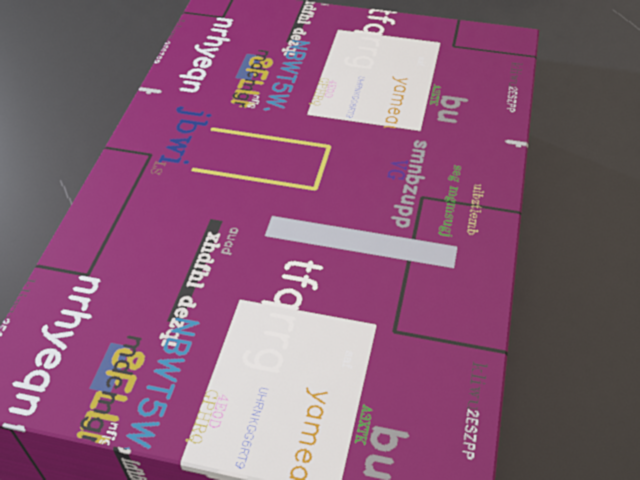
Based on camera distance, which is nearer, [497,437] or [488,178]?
[497,437]

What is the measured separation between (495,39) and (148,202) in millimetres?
165

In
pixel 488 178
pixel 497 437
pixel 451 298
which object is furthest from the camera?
pixel 488 178

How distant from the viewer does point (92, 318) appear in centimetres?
25.6

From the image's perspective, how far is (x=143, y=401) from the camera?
23.7 centimetres

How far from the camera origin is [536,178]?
0.374m

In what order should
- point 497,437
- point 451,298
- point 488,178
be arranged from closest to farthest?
point 497,437 < point 451,298 < point 488,178

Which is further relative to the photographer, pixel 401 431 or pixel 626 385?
pixel 626 385

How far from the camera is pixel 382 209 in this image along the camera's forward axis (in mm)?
284

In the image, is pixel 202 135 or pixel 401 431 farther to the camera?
pixel 202 135

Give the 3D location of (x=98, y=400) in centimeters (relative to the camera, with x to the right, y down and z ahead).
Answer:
(-6.5, 4.7, 23.7)

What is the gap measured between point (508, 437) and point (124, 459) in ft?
0.453

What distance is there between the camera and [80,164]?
38.5cm

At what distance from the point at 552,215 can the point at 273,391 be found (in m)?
0.178

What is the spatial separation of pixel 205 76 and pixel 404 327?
145mm

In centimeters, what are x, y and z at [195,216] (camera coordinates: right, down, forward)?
(-4.4, -0.8, 28.3)

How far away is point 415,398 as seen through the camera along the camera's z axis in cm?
23.6

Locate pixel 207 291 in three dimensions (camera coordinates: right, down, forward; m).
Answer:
(-0.037, 0.017, 0.262)

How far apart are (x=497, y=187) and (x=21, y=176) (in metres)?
0.224

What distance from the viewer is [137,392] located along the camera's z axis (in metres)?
0.238

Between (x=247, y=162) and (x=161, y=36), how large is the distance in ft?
0.597

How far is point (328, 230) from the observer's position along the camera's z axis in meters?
0.278

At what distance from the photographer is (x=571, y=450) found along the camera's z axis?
0.287 meters
